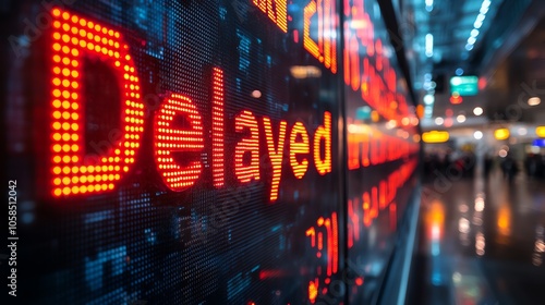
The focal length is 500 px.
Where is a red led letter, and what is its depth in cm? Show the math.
Pixel: (72, 107)
Edges: (85, 20), (92, 192)
Apparent span = √((92 - 85)² + (192 - 20)²) = 172 px
Physical span ≈ 9.5 cm
Distance from the camera = focal length × physical span / apparent span = 500 × 9.5 / 172 = 27.6 cm
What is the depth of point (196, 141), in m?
0.381
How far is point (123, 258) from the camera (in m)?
0.301
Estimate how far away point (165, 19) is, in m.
0.346
